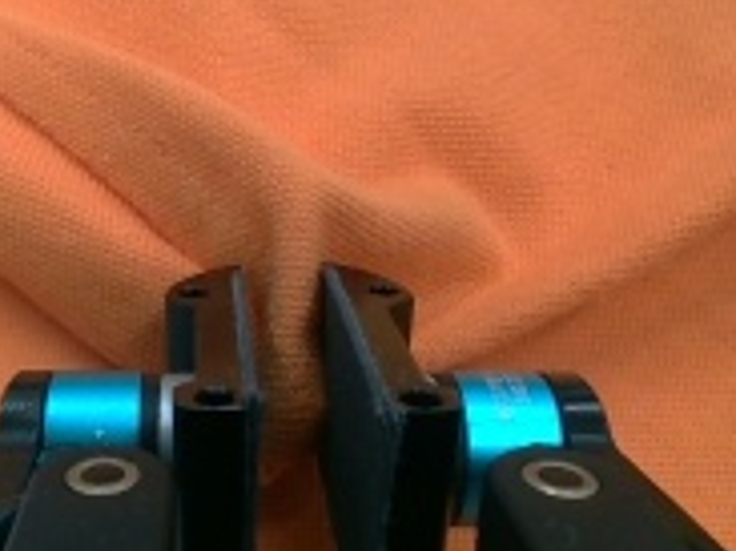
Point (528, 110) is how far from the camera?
0.146m
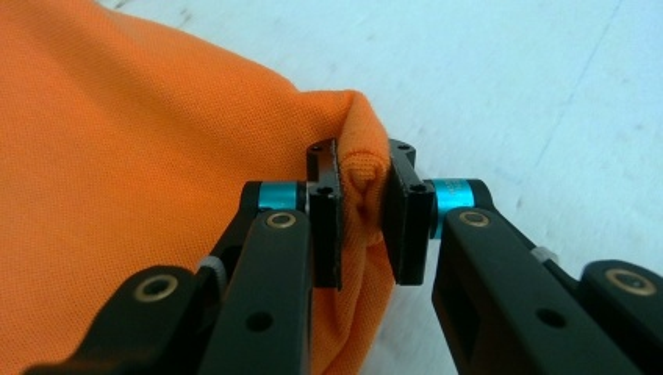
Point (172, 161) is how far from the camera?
0.117m
